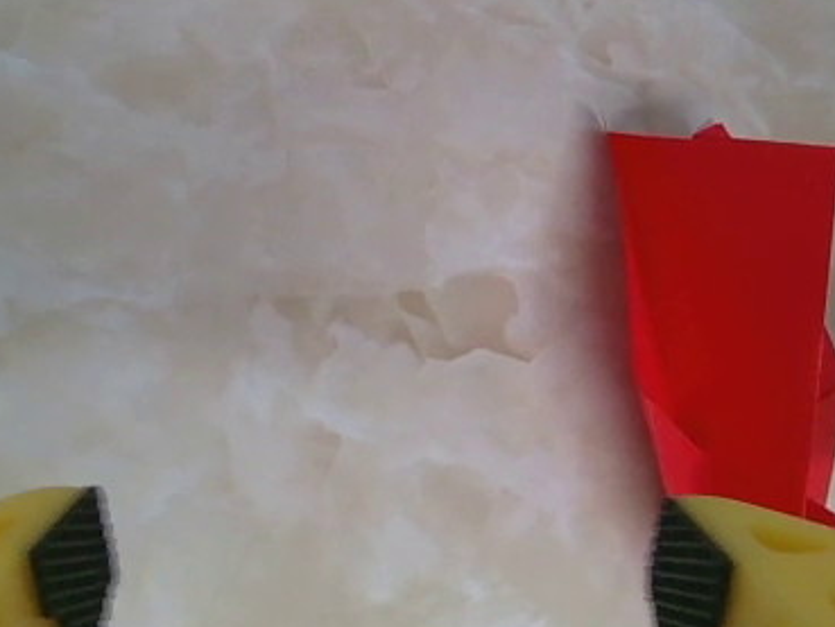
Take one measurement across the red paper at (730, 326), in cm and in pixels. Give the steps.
Real size ≈ 5.3 cm
Opposite edges: (633, 330), (823, 324)
Apparent size = √((823 − 633)² + (330 − 324)²) = 190 px
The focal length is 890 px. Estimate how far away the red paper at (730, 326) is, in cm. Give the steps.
Depth = focal length × real size ÷ apparent size = 890 × 5.3 ÷ 190 = 24.8 cm
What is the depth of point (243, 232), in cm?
25.1
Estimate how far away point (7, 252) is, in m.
0.229
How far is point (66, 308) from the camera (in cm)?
23.0
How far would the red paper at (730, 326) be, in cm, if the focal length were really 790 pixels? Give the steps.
Depth = focal length × real size ÷ apparent size = 790 × 5.3 ÷ 190 = 22.0 cm
